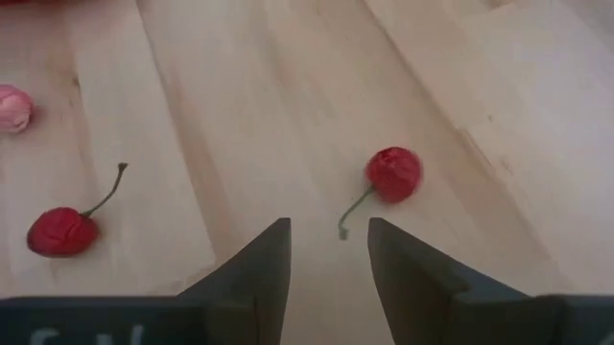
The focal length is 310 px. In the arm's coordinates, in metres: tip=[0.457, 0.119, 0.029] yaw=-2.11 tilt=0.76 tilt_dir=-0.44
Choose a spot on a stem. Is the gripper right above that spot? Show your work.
Stem: at (358, 203)
Spot straight below the gripper: (334, 246)
Offset right in the image ≈ 0.012 m
Offset up in the image ≈ 0.020 m
Image right, in the arm's axes = (cos(yaw), sin(yaw)) = (cos(-2.11), sin(-2.11)) = (-0.513, -0.858)
Image up, in the arm's axes = (-sin(yaw), cos(yaw)) = (0.858, -0.513)
Move = offset right × image right + offset up × image up = 0.012 × (-0.513, -0.858) + 0.020 × (0.858, -0.513) = (0.011, -0.021) m
Target = tip + move = (0.457, 0.119) + (0.011, -0.021) = (0.468, 0.098) m
Distance to move = √(0.011² + (-0.021)²) = 0.024 m
Lined up (within 0.02 m)? 0.024 ≥ 0.02, so no
